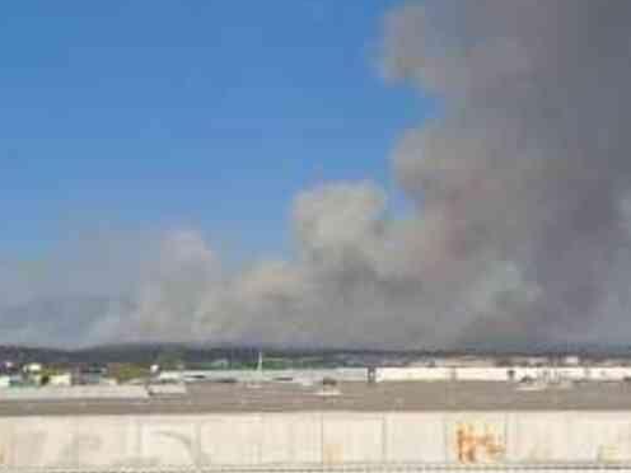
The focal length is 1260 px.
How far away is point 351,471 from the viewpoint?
4414 centimetres

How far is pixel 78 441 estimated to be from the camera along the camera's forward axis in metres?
44.9

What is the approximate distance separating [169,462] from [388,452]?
7.66 meters

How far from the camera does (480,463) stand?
44104 mm

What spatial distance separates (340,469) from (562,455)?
7.82m

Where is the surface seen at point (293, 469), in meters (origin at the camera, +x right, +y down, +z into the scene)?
(-0.74, 8.11, 44.38)

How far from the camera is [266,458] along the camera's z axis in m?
44.8

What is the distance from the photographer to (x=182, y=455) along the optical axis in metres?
44.9

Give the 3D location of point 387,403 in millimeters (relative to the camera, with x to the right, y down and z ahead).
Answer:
(4027, 9270, 70226)

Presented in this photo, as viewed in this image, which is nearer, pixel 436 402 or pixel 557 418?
pixel 557 418

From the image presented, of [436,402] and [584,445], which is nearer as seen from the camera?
[584,445]

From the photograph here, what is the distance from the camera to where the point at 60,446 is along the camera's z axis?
147ft

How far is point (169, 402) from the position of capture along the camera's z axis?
7246 centimetres

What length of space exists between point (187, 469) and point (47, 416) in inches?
263

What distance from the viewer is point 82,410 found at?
58728 mm

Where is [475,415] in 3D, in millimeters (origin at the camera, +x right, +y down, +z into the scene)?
(5710, 6372, 44943)

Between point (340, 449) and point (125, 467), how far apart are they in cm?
749

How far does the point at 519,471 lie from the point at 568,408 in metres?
11.7

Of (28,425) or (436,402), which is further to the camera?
(436,402)

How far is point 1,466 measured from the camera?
1771 inches

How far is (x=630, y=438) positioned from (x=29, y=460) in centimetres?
2096
